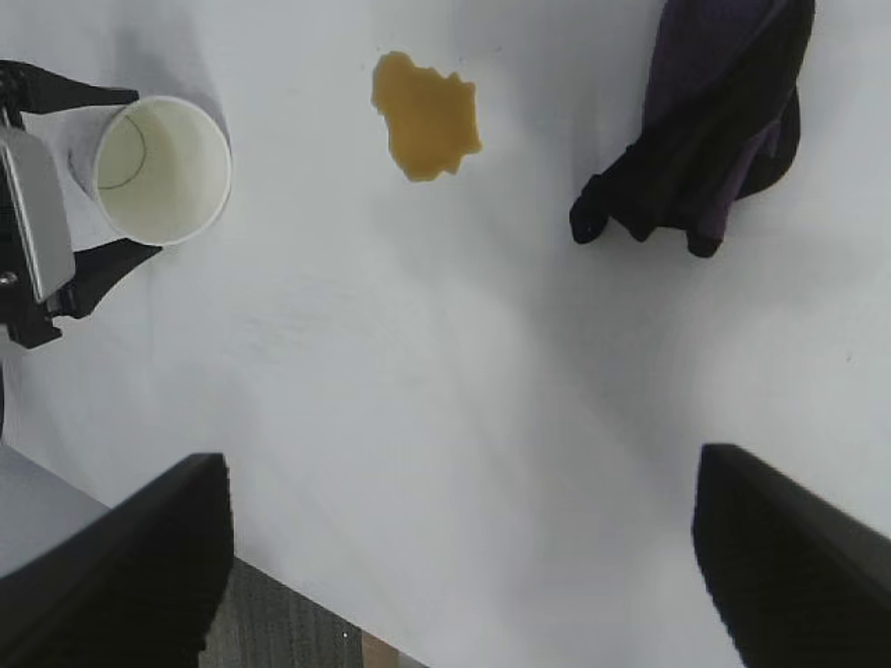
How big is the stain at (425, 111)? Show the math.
True size ≈ 5.3 cm
Edges: (421, 68), (432, 179)
Size in pixels = √((432 - 421)² + (179 - 68)²) = 112 px
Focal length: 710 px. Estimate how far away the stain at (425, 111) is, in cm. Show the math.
Distance from the camera = focal length × true size / size in pixels = 710 × 5.3 / 112 = 33.6 cm
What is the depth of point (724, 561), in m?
0.111
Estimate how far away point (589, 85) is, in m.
0.296
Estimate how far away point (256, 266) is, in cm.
43.8
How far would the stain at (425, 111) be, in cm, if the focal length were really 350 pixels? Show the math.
Distance from the camera = focal length × true size / size in pixels = 350 × 5.3 / 112 = 16.6 cm
